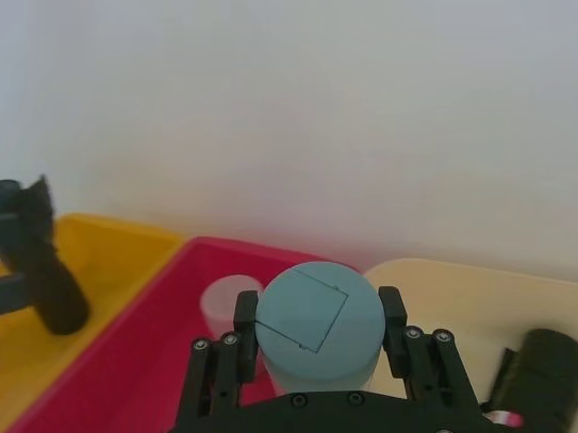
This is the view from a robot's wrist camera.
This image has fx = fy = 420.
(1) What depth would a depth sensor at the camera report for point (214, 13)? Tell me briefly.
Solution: Estimated at 315mm.
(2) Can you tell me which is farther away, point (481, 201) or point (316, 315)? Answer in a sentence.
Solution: I think point (481, 201).
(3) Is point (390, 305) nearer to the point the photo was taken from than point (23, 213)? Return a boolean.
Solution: true
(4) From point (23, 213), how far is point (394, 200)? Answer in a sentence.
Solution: My estimate is 291mm.
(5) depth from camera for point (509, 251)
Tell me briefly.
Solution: Close to 328mm.
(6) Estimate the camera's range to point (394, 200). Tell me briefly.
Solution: Around 341mm.
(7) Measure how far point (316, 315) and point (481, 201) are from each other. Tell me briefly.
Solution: Close to 207mm.
